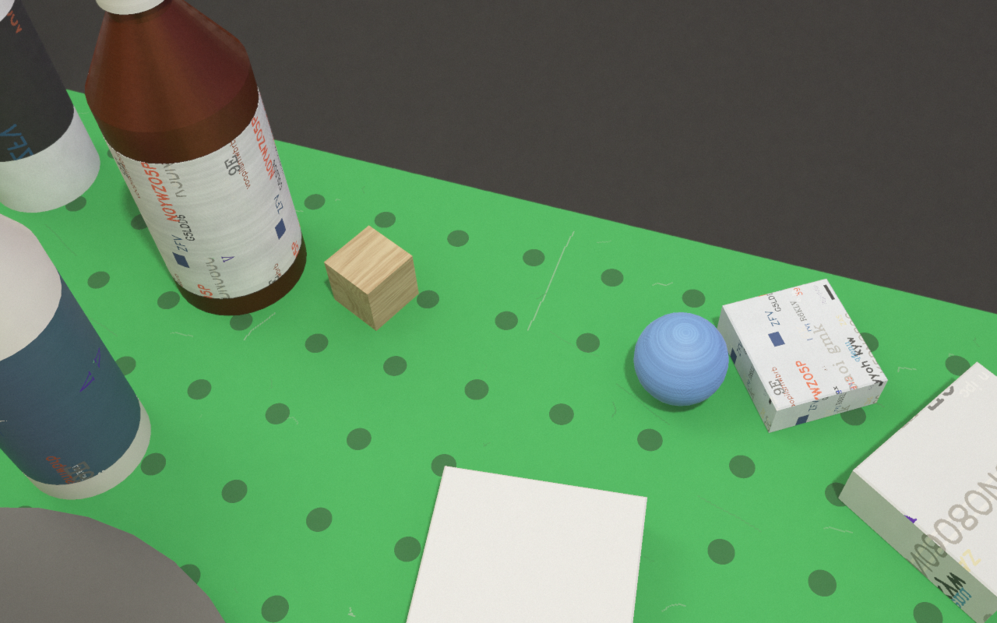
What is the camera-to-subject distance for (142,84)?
1.329 feet

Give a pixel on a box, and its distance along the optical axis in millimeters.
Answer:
(800, 355), 464 millimeters

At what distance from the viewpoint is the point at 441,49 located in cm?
159.0

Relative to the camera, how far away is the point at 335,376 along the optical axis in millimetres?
493

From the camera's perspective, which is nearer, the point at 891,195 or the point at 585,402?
the point at 585,402

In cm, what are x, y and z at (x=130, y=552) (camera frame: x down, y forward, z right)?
(10.1, 42.6, -15.4)

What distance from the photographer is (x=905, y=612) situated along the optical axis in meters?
0.415

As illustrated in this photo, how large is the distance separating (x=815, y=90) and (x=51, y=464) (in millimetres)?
1317

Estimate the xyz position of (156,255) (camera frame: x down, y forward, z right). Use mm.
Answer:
(-30, 542, -183)

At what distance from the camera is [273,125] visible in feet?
4.936

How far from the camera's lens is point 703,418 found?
47.1 cm

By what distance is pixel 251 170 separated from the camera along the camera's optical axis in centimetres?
45.4

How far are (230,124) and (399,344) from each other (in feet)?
0.447

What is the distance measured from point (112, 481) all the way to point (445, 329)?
169 millimetres

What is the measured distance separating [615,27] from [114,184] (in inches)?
45.99

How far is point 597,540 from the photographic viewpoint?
408 mm

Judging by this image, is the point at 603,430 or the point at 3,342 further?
the point at 603,430
